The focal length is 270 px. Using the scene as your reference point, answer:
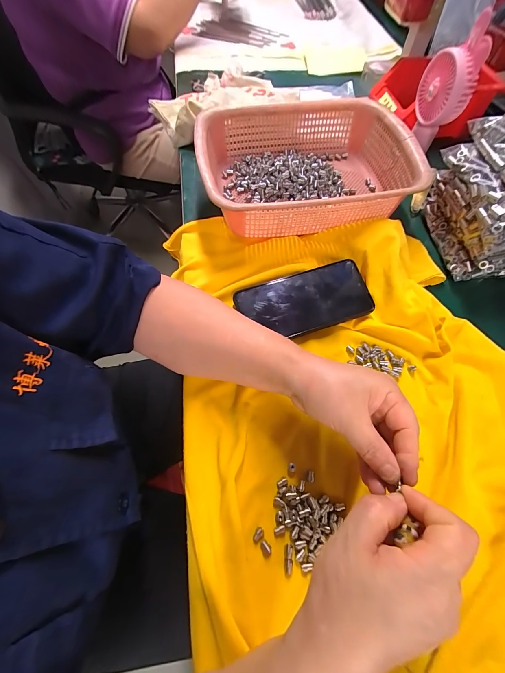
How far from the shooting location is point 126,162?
89.5 cm

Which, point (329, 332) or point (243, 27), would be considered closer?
point (329, 332)

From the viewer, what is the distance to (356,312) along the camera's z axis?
319 millimetres

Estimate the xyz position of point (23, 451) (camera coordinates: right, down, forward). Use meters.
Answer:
(-0.144, 0.074, 0.174)

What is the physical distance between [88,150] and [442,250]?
3.521ft

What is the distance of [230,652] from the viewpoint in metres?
0.19

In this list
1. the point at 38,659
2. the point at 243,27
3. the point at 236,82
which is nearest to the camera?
the point at 38,659

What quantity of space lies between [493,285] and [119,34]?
2.934ft

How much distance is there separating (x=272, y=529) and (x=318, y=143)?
0.55 meters

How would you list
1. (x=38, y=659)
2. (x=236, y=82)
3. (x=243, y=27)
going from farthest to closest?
(x=243, y=27) > (x=236, y=82) > (x=38, y=659)

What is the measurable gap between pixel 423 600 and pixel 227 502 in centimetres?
15.7

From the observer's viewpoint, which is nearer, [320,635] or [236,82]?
[320,635]

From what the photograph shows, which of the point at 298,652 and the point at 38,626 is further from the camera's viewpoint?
the point at 38,626

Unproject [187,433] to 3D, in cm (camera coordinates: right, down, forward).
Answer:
(-6.5, 10.1, 27.3)

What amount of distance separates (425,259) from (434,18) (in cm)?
43.3

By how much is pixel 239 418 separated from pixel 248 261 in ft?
0.67

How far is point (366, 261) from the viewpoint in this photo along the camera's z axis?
337 mm

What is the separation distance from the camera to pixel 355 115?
41.7 centimetres

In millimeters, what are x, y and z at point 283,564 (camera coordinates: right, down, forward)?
(28, 200, 223)

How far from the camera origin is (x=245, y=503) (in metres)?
0.24

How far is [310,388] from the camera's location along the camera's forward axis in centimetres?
20.8

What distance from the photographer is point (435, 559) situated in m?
0.13

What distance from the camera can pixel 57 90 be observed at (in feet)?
2.48
